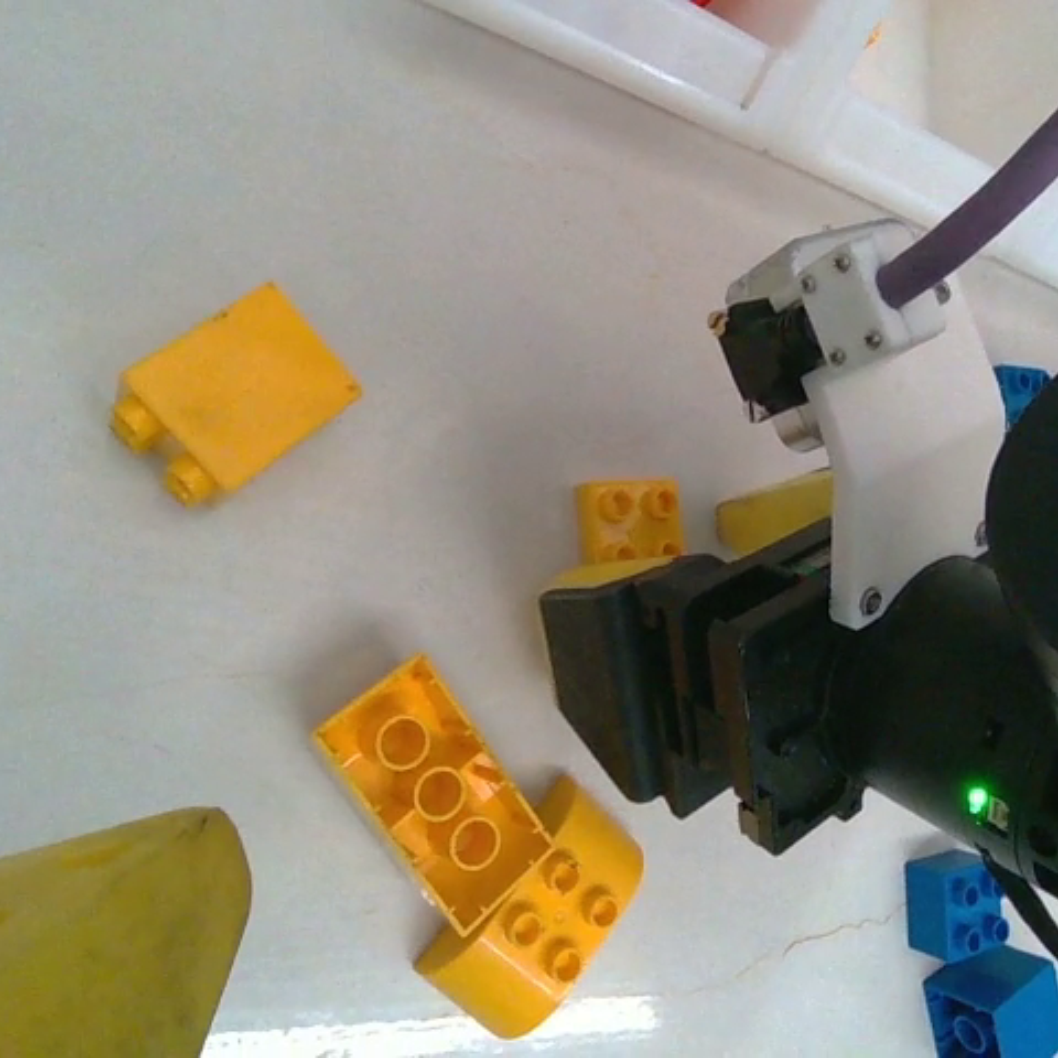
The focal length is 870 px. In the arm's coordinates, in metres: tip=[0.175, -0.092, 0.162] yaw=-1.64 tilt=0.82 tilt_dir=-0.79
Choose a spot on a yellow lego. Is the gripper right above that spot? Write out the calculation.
Yellow lego: pixel (236, 391)
Where the gripper would land: (354, 743)
Gap right in the picture ≈ -0.030 m
Gap up in the picture ≈ 0.077 m
Picture right, in the arm's axes = (cos(yaw), sin(yaw)) = (cos(-1.64), sin(-1.64)) = (-0.069, -0.998)
Picture up, in the arm's axes = (-sin(yaw), cos(yaw)) = (0.998, -0.069)
Move = gap right * picture right + gap up * picture up = -0.030 * (-0.069, -0.998) + 0.077 * (0.998, -0.069) = (0.079, 0.025) m
Goal = tip + move = (0.175, -0.092) + (0.079, 0.025) = (0.254, -0.067) m
Distance to move = sqrt(0.079^2 + 0.025^2) = 0.083 m
Lined up (within 0.02 m)? 0.083 >= 0.02, so no
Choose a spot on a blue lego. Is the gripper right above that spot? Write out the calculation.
Blue lego: pixel (957, 924)
Where the gripper would land: (354, 743)
Gap right in the picture ≈ 0.216 m
Gap up in the picture ≈ -0.081 m
Picture right, in the arm's axes = (cos(yaw), sin(yaw)) = (cos(-1.64), sin(-1.64)) = (-0.069, -0.998)
Picture up, in the arm's axes = (-sin(yaw), cos(yaw)) = (0.998, -0.069)
Move = gap right * picture right + gap up * picture up = 0.216 * (-0.069, -0.998) + (-0.081) * (0.998, -0.069) = (-0.096, -0.210) m
Goal = tip + move = (0.175, -0.092) + (-0.096, -0.210) = (0.079, -0.302) m
Distance to move = sqrt((-0.096)^2 + (-0.210)^2) = 0.231 m
Lined up (within 0.02 m)? 0.231 >= 0.02, so no
